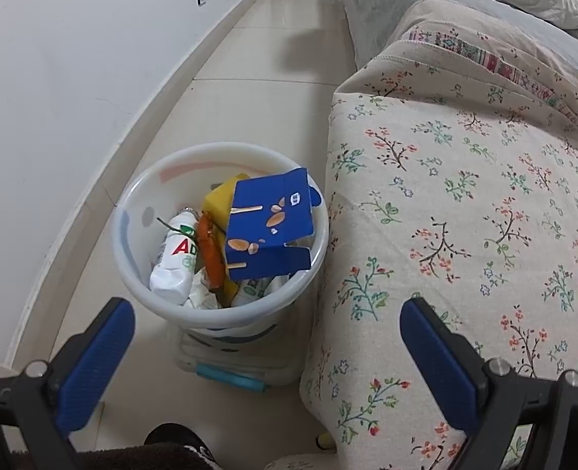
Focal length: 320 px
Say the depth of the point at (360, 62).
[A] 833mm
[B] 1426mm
A

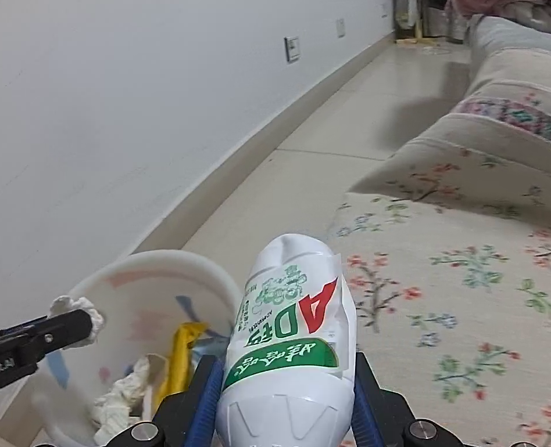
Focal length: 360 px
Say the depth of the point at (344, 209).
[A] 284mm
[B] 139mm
A

